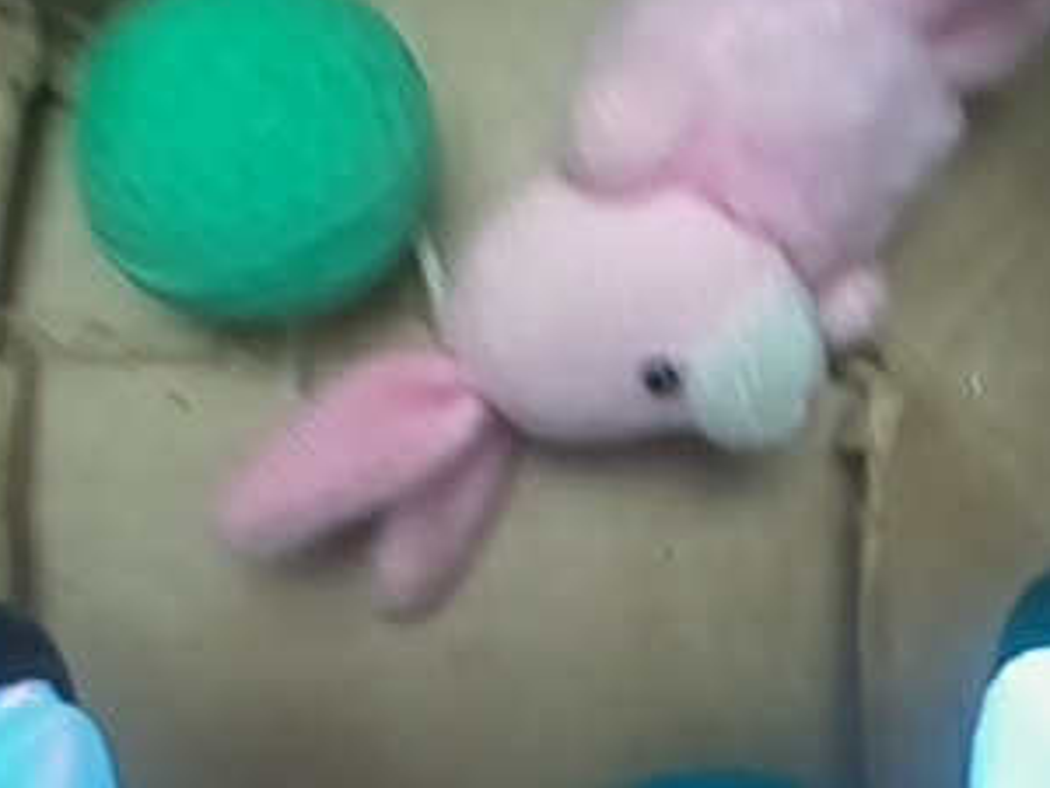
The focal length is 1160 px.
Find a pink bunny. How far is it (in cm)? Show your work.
Pixel: (768, 110)
Edges: (564, 138), (825, 350)
Apparent size = sqrt((825 - 564)^2 + (350 - 138)^2) = 336 px
Physical size: about 3.5 cm
Depth = focal length * physical size / apparent size = 1160 * 3.5 / 336 = 12.1 cm
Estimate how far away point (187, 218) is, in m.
0.115
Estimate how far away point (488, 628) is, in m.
0.143
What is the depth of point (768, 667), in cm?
14.4
